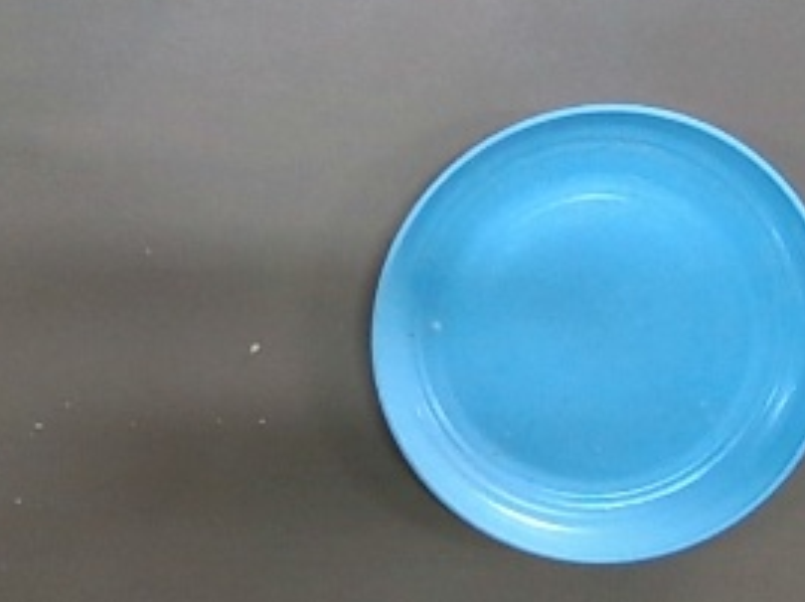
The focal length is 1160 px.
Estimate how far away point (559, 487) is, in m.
0.51
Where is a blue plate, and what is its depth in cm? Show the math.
Position in the image: (603, 329)
Edge pixels: (606, 105), (606, 561)
Size in pixels = 561 - 105 = 456 px
Real size ≈ 20.0 cm
Distance = focal length · real size / size in pixels = 1160 · 20.0 / 456 = 50.9 cm
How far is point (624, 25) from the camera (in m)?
0.50
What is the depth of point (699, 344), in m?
0.51
